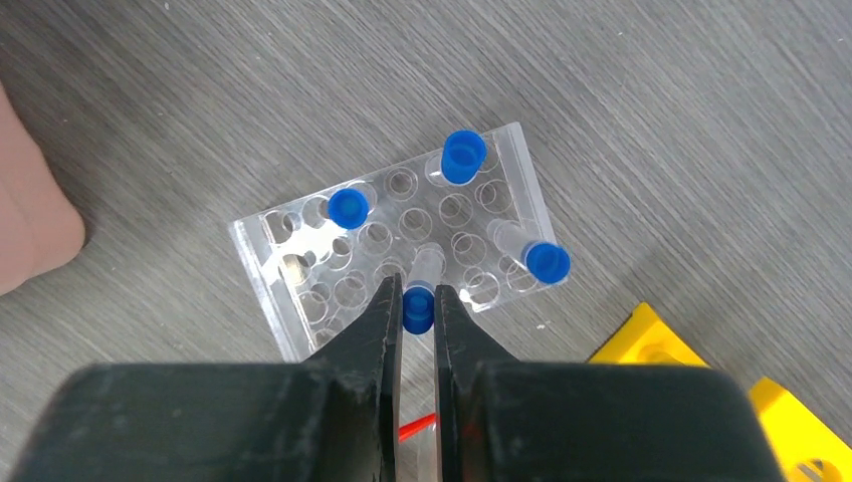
Determine whether the blue cap at (462, 158) is narrower than 2.5cm.
(A) No
(B) Yes

B

The blue cap at (462, 158) is how far from the camera?
(A) 47cm
(B) 24cm
(C) 13cm

C

